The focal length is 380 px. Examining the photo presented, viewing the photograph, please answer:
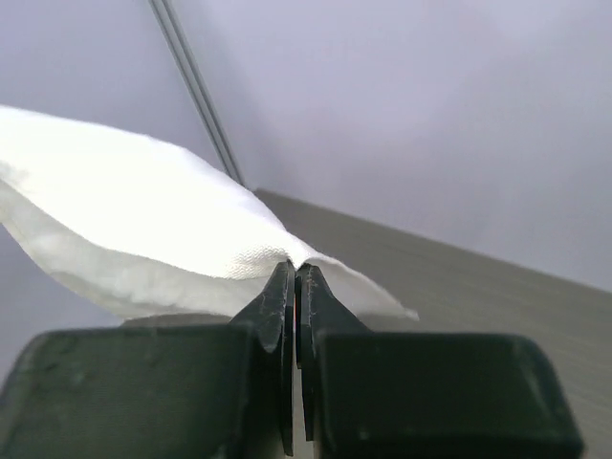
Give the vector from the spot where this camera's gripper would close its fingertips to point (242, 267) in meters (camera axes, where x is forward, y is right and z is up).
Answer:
(0.012, -0.025, 0.001)

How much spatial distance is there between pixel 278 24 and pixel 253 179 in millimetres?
437

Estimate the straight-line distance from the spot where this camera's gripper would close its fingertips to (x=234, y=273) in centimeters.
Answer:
3.2

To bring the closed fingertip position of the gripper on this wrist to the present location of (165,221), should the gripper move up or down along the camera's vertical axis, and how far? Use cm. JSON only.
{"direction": "up", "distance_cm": 2.1}

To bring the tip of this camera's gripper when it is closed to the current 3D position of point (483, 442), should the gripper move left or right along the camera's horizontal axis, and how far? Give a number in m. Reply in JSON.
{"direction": "right", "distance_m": 0.016}

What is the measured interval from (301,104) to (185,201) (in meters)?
0.588

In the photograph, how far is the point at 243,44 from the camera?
0.687m

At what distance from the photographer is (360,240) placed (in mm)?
805

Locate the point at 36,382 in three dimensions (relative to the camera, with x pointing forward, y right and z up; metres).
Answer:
(0.031, -0.023, -0.013)

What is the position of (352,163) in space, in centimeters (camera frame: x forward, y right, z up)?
(73.6, 8.8, 12.9)

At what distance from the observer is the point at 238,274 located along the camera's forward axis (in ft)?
0.539

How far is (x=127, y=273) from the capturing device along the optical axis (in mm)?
183

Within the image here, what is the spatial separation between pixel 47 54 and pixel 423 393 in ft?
2.579

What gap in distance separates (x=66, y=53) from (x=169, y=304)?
0.660 m

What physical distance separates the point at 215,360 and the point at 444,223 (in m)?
0.723

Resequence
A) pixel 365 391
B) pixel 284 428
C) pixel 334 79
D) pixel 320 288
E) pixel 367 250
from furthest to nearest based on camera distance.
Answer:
pixel 367 250, pixel 334 79, pixel 320 288, pixel 284 428, pixel 365 391

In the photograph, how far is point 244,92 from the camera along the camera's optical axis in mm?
776

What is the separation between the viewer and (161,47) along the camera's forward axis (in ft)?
2.490

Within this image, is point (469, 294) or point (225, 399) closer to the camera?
point (225, 399)

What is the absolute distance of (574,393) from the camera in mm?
520

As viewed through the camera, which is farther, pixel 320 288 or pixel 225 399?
pixel 320 288

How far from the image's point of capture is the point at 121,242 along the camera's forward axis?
176mm

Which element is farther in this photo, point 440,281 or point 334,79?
point 440,281

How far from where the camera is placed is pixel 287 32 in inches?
24.25

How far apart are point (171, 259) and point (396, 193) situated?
60.6cm

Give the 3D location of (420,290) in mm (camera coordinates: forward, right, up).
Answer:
(688, 208, -113)

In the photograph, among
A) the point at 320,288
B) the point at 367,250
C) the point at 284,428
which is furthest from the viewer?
the point at 367,250
